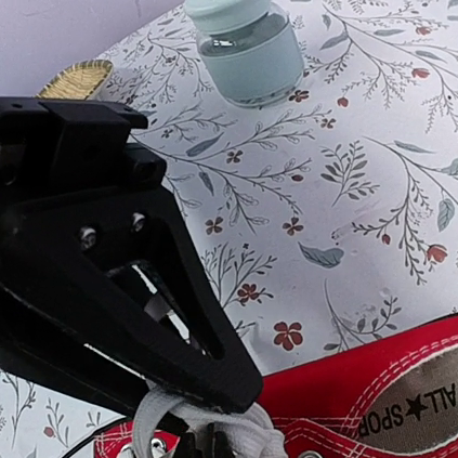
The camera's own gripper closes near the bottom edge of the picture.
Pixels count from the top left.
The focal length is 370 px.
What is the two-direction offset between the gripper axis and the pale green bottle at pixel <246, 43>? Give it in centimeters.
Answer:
It's 3.4 centimeters to the right and 12.7 centimeters up in the gripper's frame.
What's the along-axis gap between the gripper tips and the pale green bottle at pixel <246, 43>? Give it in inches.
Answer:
About 8.6 inches along the axis.
